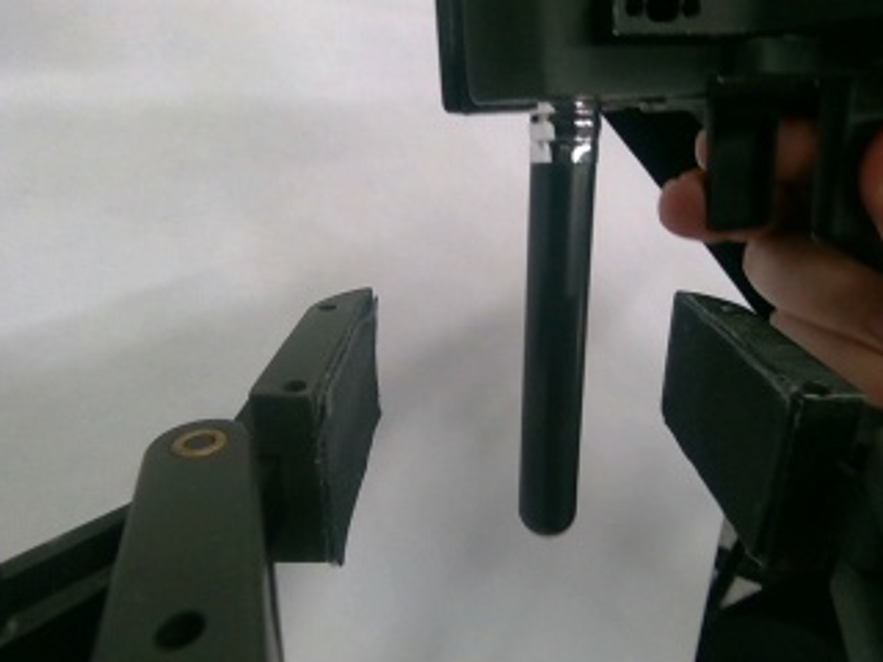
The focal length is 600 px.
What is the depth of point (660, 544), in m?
0.23
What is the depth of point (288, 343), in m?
0.09
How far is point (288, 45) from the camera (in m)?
0.24
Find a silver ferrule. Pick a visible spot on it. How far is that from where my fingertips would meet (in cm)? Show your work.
Where the fingertips would meet: at (517, 341), depth ~ 11.2 cm
Silver ferrule: at (567, 119), depth ~ 9.8 cm
Forward = object depth - fingertip depth = 9.8 - 11.2 = -1.4 cm
Right of the fingertips ~ 0.7 cm
Down from the fingertips ~ -3.7 cm
Distance = sqrt(forward**2 + right**2 + down**2) = sqrt((-1.4)**2 + 0.7**2 + (-3.7)**2) = 4.0 cm
